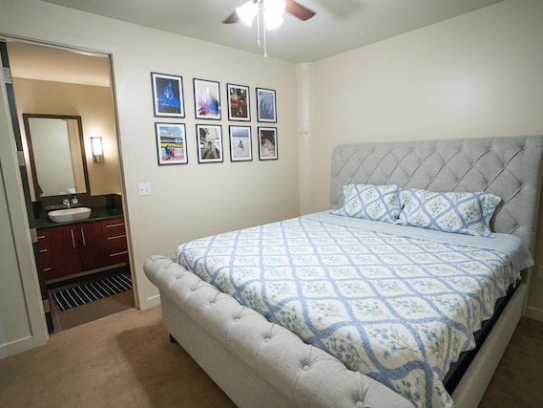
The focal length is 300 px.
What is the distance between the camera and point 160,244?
301 cm

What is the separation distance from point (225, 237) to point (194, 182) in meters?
0.96

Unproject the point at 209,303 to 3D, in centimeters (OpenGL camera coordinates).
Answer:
(-34, -55, -168)

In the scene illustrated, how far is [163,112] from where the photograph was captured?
2.88 metres

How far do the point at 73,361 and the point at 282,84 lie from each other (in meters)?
3.49

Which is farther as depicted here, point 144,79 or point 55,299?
point 55,299

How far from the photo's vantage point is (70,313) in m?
2.94

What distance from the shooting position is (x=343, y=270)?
1715 mm

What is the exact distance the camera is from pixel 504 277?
1769 mm

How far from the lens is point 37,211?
12.3 feet

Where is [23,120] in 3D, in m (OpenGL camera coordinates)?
(-2.91, 0.98, -3.61)

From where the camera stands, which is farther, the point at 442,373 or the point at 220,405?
the point at 220,405

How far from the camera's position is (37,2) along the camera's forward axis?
7.31ft

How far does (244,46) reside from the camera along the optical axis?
3.25 metres

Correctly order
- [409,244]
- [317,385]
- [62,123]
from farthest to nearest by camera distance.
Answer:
[62,123], [409,244], [317,385]

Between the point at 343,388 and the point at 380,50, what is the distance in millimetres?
3247

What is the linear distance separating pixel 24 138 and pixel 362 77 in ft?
13.2

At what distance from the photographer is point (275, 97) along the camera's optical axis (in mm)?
3743

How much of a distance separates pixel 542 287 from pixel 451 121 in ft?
5.25

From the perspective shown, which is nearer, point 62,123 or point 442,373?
point 442,373

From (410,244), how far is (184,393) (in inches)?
70.8

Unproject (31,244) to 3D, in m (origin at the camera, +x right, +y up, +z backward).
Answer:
(-1.85, -0.31, -2.37)

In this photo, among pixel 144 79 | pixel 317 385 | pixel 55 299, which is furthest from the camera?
pixel 55 299
